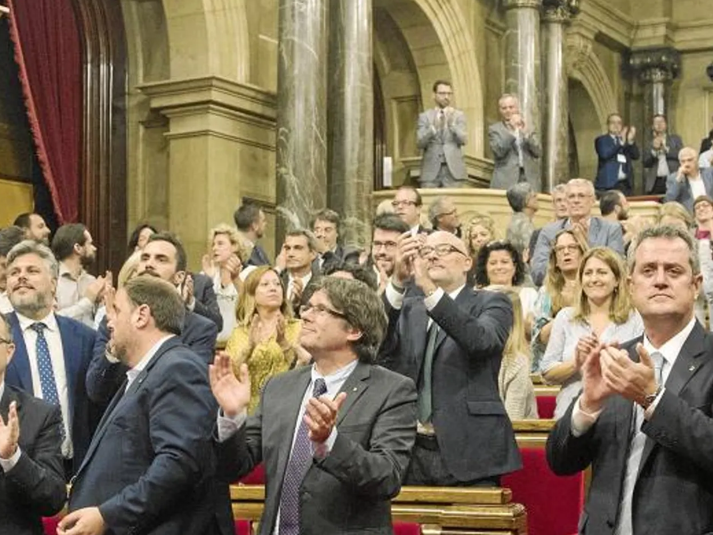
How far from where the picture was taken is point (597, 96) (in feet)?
55.3

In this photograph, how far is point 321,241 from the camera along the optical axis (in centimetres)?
784

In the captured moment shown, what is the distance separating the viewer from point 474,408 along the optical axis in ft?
13.6

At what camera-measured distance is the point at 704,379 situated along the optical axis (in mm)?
2890

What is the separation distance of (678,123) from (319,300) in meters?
15.1

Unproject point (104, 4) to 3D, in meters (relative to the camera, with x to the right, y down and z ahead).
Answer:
(-1.93, -2.02, 10.64)

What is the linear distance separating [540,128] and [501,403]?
1028cm

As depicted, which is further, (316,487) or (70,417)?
(70,417)

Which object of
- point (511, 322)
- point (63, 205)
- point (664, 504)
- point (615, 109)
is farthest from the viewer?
point (615, 109)

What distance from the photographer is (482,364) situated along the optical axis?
4.22m

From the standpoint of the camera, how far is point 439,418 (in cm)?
417

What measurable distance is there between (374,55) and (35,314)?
9800mm

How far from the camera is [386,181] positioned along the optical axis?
44.2 ft

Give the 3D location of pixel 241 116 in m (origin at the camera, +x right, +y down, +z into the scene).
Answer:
(-0.90, -1.18, 10.81)

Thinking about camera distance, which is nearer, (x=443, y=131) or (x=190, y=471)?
(x=190, y=471)

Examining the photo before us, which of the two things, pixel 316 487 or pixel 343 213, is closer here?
pixel 316 487

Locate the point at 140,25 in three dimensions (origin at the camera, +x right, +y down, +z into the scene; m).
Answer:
(-1.69, -1.89, 10.86)

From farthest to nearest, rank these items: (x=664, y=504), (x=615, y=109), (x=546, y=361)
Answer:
(x=615, y=109) > (x=546, y=361) > (x=664, y=504)

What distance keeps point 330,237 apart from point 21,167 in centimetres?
333

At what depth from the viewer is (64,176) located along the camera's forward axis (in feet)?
34.0

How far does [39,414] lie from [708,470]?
1784mm

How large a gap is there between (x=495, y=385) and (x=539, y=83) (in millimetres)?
10537

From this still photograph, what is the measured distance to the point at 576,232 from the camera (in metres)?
6.77
